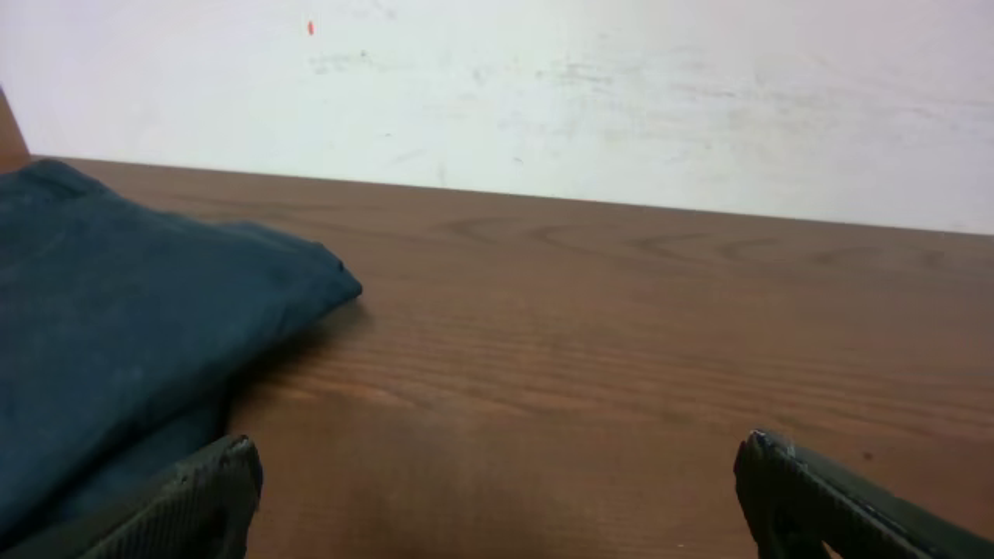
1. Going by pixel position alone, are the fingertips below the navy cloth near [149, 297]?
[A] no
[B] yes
[B] yes
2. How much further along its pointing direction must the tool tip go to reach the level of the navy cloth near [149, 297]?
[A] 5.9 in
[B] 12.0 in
[A] 5.9 in
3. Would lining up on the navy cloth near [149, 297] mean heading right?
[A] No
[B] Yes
[A] No
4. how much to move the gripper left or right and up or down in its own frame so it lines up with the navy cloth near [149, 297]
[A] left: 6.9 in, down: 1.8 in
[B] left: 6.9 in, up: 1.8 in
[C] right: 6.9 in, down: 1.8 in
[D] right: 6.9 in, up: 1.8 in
[A] left: 6.9 in, down: 1.8 in
